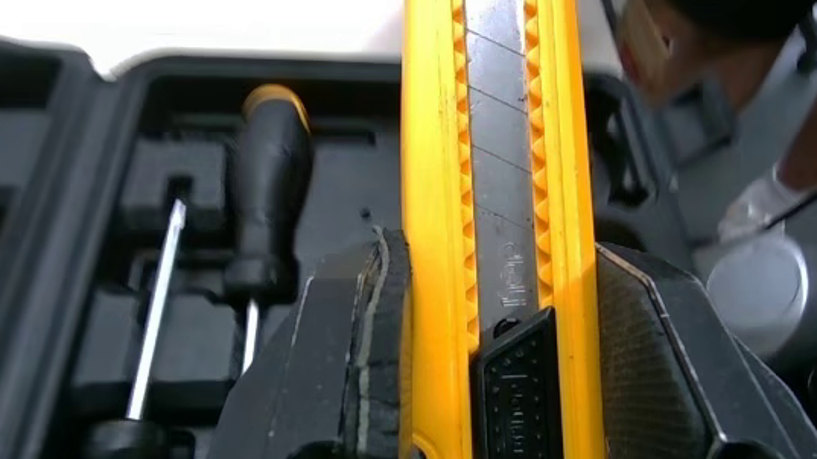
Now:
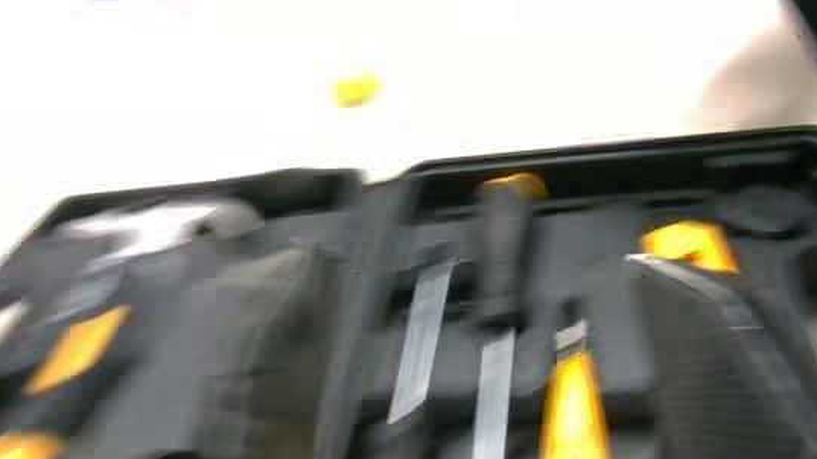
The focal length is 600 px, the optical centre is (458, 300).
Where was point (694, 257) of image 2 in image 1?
hidden
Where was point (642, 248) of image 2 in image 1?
hidden
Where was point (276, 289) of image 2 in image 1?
moved
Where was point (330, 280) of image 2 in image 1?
on the gripper
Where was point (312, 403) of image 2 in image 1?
on the gripper
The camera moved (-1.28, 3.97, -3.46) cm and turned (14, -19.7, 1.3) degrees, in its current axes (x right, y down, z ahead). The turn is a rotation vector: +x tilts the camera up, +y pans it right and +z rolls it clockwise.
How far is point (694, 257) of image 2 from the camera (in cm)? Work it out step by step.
Same point in image 1: hidden, so can't triangulate
Depth by eye: about 21.1 cm
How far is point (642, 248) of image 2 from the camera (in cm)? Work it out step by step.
Same point in image 1: hidden, so can't triangulate
Depth by eye: about 22.3 cm
